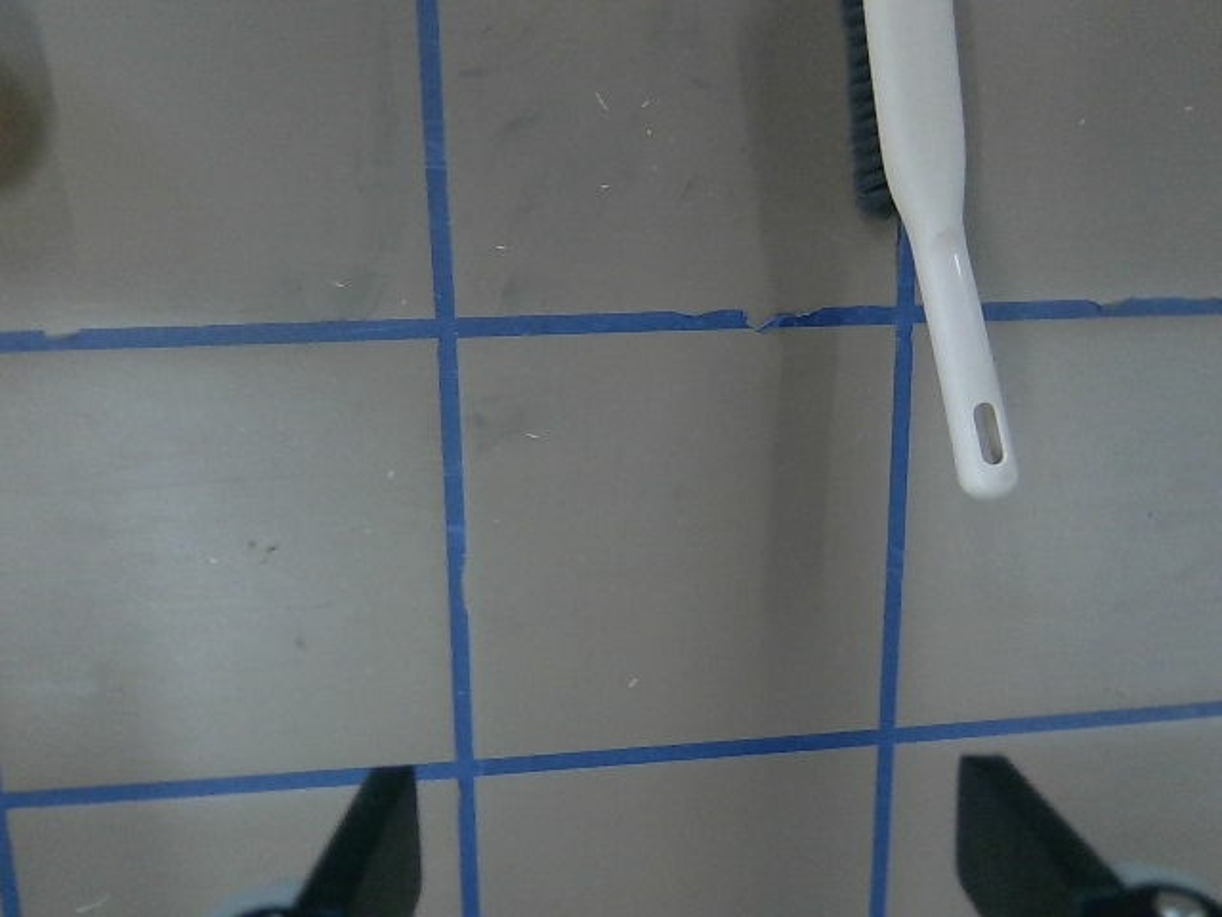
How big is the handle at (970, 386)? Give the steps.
True size: about 12.0 cm
Opposite edges: (940, 231), (992, 497)
Apparent size = sqrt((992 - 940)^2 + (497 - 231)^2) = 271 px
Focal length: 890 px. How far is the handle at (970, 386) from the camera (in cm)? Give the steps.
Depth = focal length * true size / apparent size = 890 * 12.0 / 271 = 39.4 cm
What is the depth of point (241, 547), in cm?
45.0
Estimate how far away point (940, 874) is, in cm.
52.8
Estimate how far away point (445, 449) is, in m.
0.451
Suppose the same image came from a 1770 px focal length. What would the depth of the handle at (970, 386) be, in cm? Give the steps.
Depth = focal length * true size / apparent size = 1770 * 12.0 / 271 = 78.4 cm
